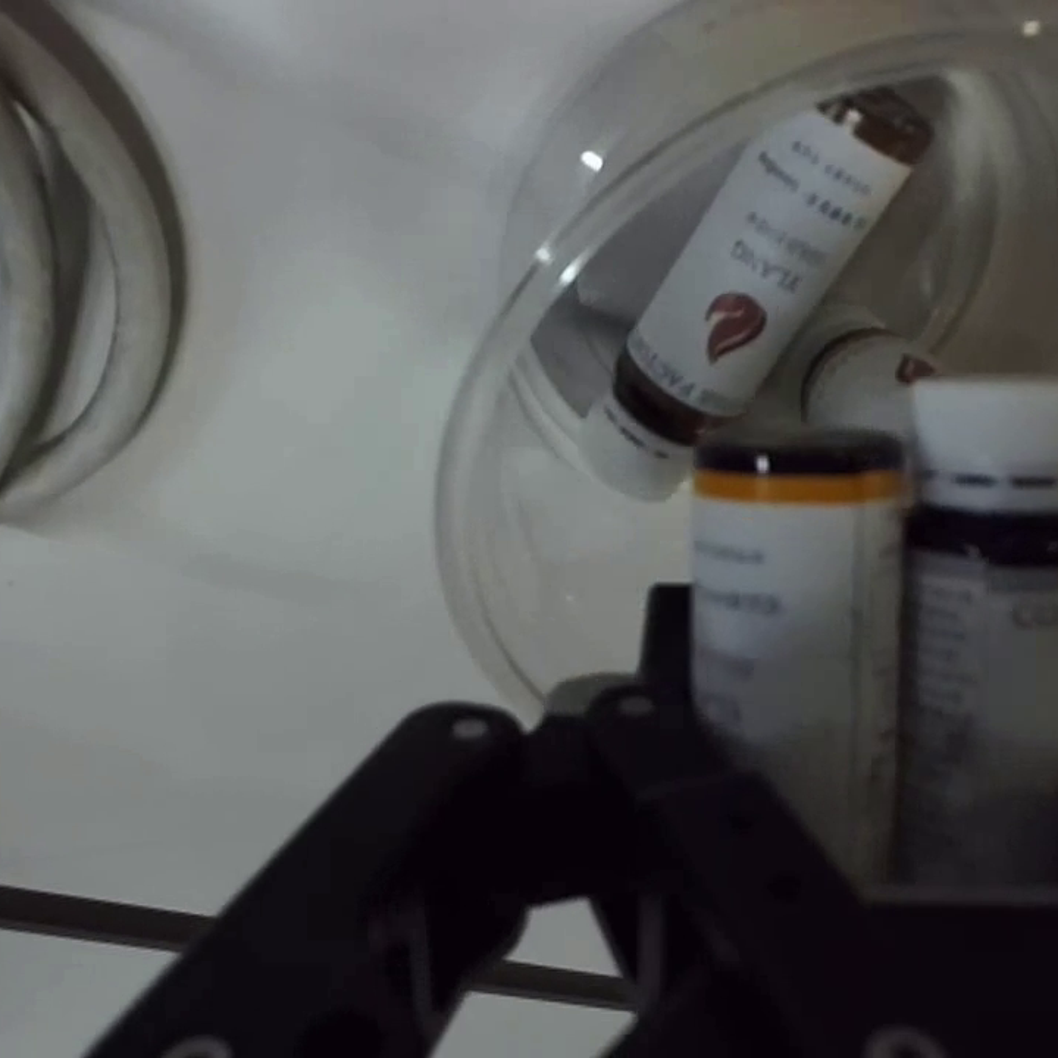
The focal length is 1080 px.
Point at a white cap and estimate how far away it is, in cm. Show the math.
Position in the image: (1011, 431)
Opposite edges: (1011, 376), (1011, 510)
Apparent span = 510 - 376 = 134 px
Actual span: about 1.5 cm
Distance = focal length * actual span / apparent span = 1080 * 1.5 / 134 = 12.1 cm
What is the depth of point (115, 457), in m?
0.20
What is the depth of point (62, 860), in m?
0.27
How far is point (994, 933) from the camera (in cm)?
9.2
